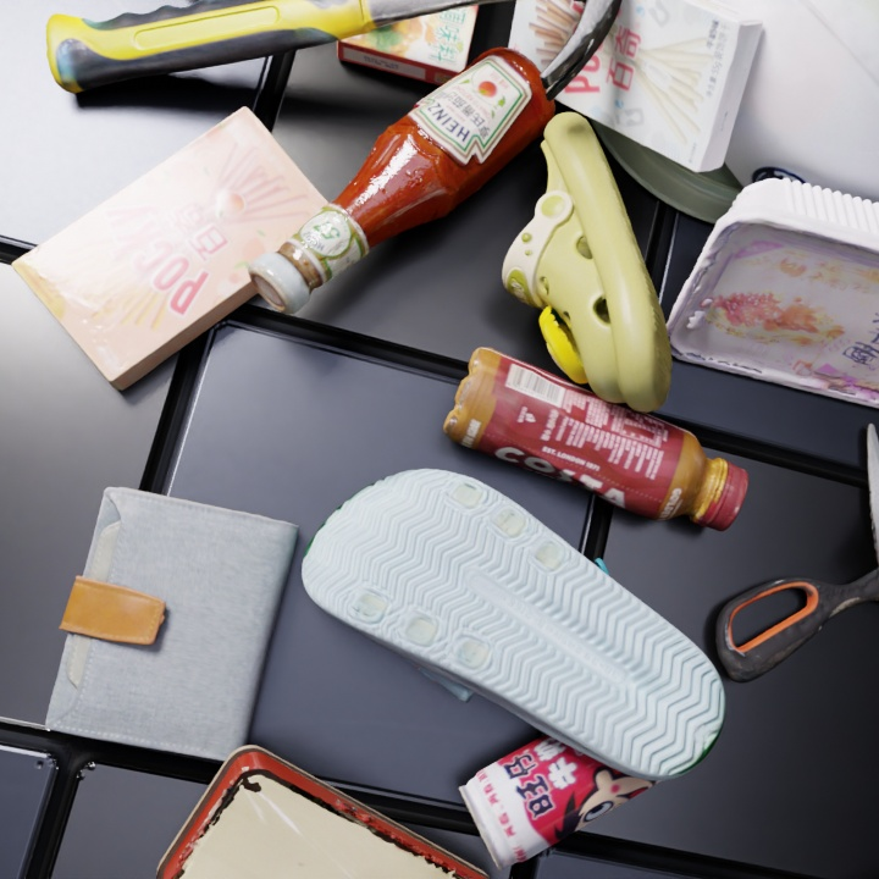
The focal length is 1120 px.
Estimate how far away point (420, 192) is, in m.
0.60
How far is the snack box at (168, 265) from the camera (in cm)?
63.0
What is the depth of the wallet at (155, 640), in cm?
59.4
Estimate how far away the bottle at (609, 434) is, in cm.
64.8
